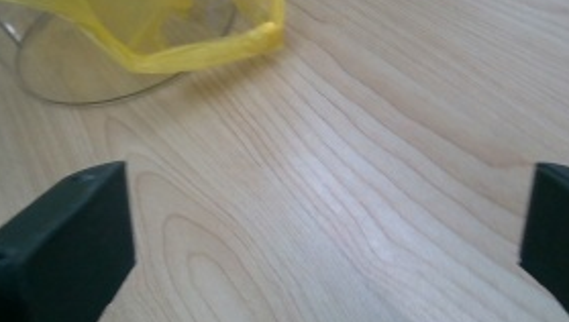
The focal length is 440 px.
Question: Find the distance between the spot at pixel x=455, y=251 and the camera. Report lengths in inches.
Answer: Roughly 6.3 inches.

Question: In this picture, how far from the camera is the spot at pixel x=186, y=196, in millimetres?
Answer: Depth: 193 millimetres.

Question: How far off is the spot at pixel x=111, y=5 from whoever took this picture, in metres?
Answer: It's 0.203 metres away.

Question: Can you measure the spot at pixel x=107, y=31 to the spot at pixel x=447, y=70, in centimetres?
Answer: Close to 16.3 centimetres.

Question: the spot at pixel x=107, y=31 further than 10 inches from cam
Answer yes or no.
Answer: no

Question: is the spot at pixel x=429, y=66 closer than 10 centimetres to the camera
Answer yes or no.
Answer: no

